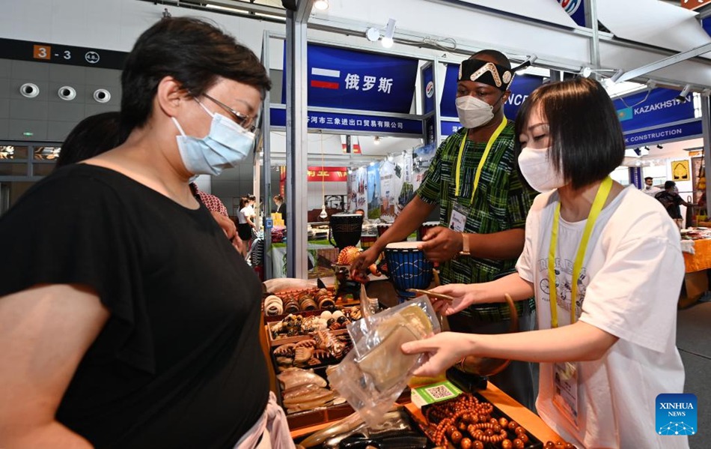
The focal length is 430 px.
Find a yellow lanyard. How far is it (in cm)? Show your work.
Pixel: (581, 251)
Opposite edges: (551, 326), (608, 176)
Apparent size = sqrt((608 - 551)^2 + (326 - 176)^2) = 160 px
Real size: about 28.3 cm
Depth = focal length * real size / apparent size = 430 * 28.3 / 160 = 76.1 cm
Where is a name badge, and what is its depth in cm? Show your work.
Pixel: (566, 390)
Opposite edges: (563, 363), (576, 428)
Apparent size = sqrt((576 - 563)^2 + (428 - 363)^2) = 66 px
Real size: about 12.6 cm
Depth = focal length * real size / apparent size = 430 * 12.6 / 66 = 82.1 cm
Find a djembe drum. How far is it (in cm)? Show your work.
Pixel: (407, 267)
Opposite edges: (399, 242), (415, 295)
Apparent size = sqrt((415 - 399)^2 + (295 - 242)^2) = 55 px
Real size: about 15.8 cm
Depth = focal length * real size / apparent size = 430 * 15.8 / 55 = 123.5 cm
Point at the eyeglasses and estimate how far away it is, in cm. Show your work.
Pixel: (236, 115)
Opposite edges: (203, 94), (255, 129)
Apparent size = sqrt((255 - 203)^2 + (129 - 94)^2) = 63 px
Real size: about 10.2 cm
Depth = focal length * real size / apparent size = 430 * 10.2 / 63 = 69.6 cm
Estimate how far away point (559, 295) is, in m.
0.83
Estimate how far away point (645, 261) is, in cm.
65.6
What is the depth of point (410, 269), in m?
1.22
